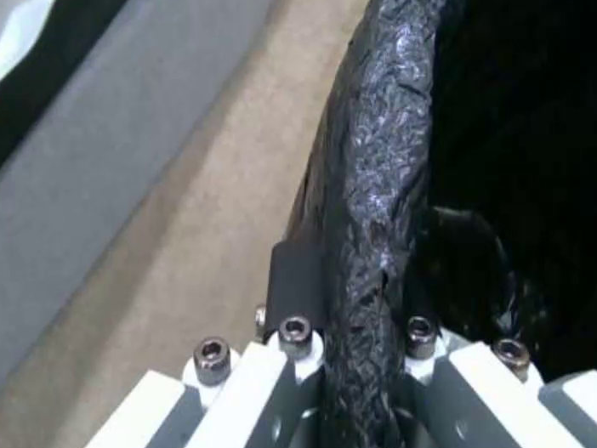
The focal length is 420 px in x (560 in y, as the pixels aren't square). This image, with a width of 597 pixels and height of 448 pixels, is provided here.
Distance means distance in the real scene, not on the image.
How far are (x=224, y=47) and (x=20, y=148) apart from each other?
1.009 feet

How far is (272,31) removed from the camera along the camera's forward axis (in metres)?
0.684

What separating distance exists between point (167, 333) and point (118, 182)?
0.147 m

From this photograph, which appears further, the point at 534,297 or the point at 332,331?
the point at 534,297

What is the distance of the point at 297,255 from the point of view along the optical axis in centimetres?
11.4

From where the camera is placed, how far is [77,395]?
0.454 metres

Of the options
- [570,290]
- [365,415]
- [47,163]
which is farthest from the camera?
[47,163]

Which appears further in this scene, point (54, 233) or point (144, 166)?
point (144, 166)

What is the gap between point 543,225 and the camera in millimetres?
228

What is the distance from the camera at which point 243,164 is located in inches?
22.67

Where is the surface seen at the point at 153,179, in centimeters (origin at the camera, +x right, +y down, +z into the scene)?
(-19.3, -4.4, 55.5)

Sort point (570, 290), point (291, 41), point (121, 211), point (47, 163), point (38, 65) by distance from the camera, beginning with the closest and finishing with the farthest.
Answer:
1. point (570, 290)
2. point (38, 65)
3. point (47, 163)
4. point (121, 211)
5. point (291, 41)

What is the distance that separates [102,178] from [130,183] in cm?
4.8

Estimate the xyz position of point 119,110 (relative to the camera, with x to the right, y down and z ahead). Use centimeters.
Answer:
(-19.4, -9.3, 45.1)

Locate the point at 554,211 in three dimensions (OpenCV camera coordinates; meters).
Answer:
(0.137, -0.005, 0.222)

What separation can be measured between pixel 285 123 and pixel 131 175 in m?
0.218

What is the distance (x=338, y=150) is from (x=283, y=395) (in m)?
0.047

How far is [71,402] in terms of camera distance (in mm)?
451

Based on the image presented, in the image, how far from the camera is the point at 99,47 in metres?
0.405

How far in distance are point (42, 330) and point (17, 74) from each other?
0.835 feet

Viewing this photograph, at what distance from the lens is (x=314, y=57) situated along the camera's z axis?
65.9cm

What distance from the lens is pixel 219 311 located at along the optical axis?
49.0 centimetres

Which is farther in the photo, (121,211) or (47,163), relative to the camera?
(121,211)
